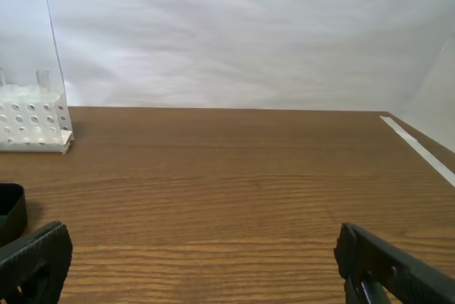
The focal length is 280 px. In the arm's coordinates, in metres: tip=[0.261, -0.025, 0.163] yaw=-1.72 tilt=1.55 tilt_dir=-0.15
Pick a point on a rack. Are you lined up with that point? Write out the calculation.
Rack: at (3, 122)
Where the gripper would land if it went straight down: below the image
Gap right in the image ≈ -0.302 m
Gap up in the image ≈ 0.308 m
Image right, in the arm's axes = (cos(yaw), sin(yaw)) = (cos(-1.72), sin(-1.72)) = (-0.149, -0.989)
Image up, in the arm's axes = (-sin(yaw), cos(yaw)) = (0.989, -0.149)
Move = gap right · image right + gap up · image up = -0.302 · (-0.149, -0.989) + 0.308 · (0.989, -0.149) = (0.350, 0.253) m
New position = tip + move = (0.261, -0.025) + (0.350, 0.253) = (0.611, 0.228) m
Length of the move = √(0.350² + 0.253²) = 0.432 m
Lined up (within 0.02 m)? 0.432 ≥ 0.02, so no
